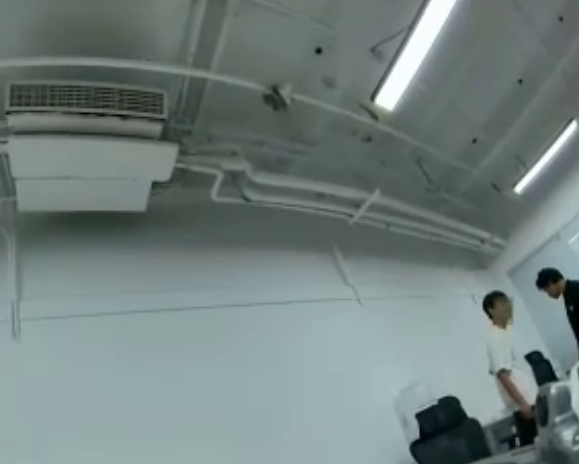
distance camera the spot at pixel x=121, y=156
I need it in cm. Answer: Looks like 147.8 centimetres.
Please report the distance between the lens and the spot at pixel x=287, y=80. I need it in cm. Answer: Estimated at 237.1 centimetres.
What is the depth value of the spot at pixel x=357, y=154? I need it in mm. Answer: Estimated at 3381 millimetres.
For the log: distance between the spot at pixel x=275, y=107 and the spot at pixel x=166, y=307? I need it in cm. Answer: They're about 120.4 centimetres apart.
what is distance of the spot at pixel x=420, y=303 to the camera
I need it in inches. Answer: Roughly 123.8 inches.
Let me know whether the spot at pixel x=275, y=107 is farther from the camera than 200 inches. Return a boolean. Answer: False
